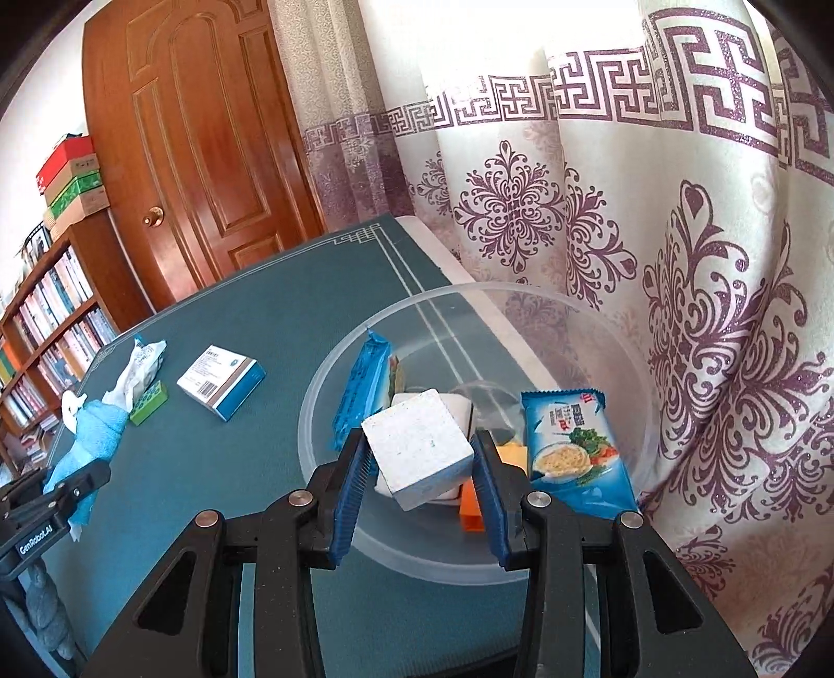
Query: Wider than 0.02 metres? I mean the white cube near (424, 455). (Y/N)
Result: Y.
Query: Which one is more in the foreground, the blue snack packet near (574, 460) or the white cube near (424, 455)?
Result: white cube
